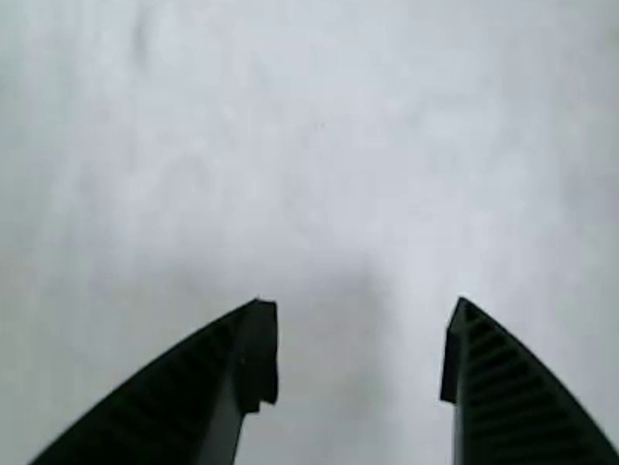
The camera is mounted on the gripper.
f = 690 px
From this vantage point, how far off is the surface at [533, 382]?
Around 10.4 cm.

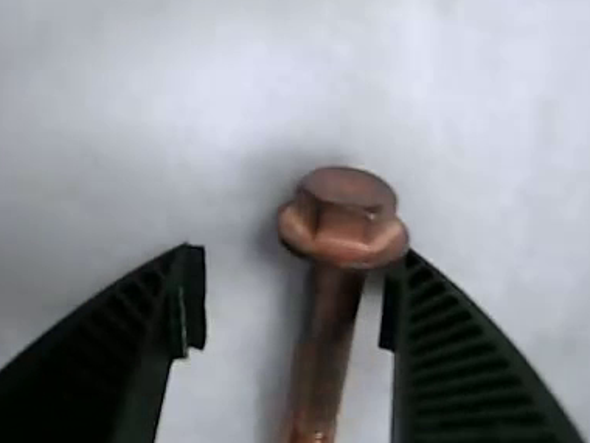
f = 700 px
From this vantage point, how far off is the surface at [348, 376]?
Around 15.6 cm.

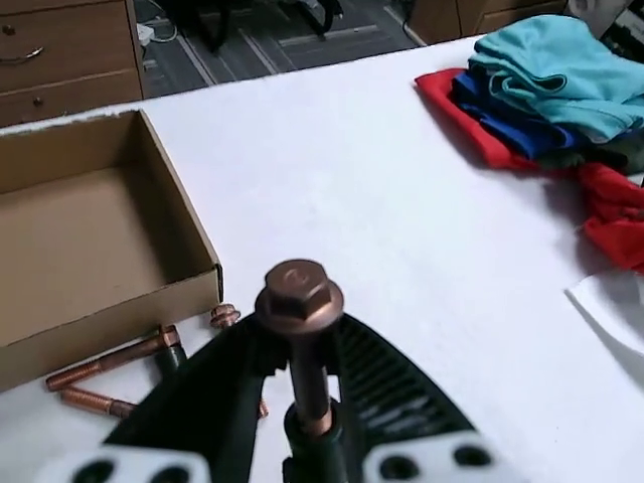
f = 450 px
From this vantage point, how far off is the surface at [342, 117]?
Around 44.9 cm.

